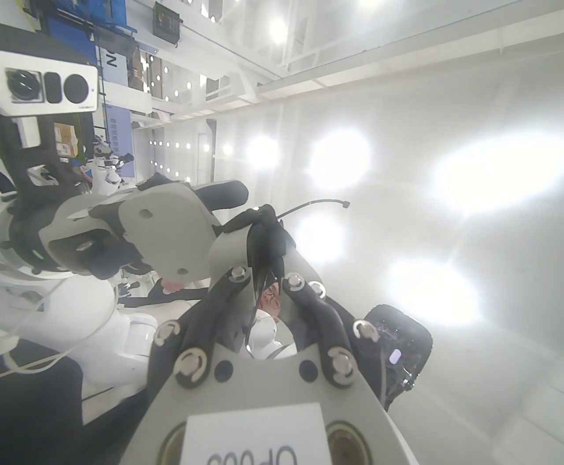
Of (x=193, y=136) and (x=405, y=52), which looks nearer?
(x=405, y=52)

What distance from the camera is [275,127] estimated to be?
16.042 ft

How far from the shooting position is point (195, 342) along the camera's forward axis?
6.6cm

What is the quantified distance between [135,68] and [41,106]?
23.231 ft

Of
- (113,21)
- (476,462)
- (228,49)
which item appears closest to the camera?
(476,462)

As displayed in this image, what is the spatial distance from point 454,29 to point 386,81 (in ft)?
2.935

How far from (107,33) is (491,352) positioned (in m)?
8.744

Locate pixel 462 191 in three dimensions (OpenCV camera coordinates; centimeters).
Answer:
(274.8, -57.0, 282.2)

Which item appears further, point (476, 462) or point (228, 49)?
point (228, 49)

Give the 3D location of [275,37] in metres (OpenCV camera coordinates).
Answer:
(0.089, -4.447, 4.503)

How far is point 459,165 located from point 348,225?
5.815ft

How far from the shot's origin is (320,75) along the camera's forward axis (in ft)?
12.632

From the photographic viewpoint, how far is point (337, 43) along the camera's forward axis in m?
3.656

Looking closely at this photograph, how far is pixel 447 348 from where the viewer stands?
10.139ft

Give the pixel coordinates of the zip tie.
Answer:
(320,201)

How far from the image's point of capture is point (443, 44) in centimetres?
264.6

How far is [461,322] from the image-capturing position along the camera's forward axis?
2.982 metres

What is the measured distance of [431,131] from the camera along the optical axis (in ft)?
9.673
